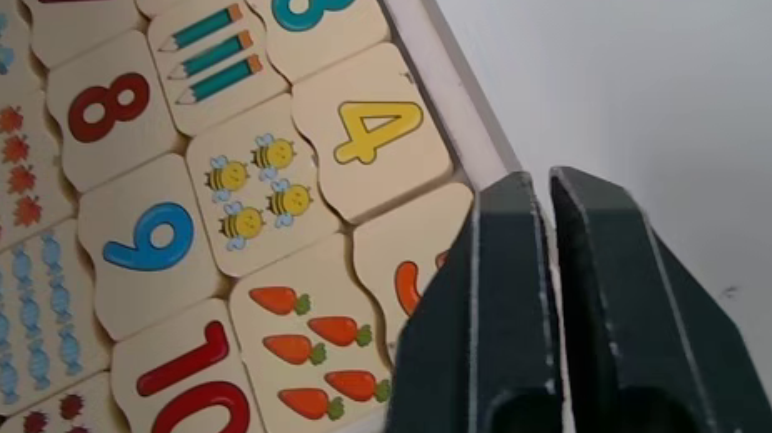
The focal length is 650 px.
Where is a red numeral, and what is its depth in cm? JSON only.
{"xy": [85, 130], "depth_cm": 15.3}
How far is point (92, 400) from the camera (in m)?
0.135
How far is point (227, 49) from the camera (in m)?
0.154
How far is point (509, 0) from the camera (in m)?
0.149
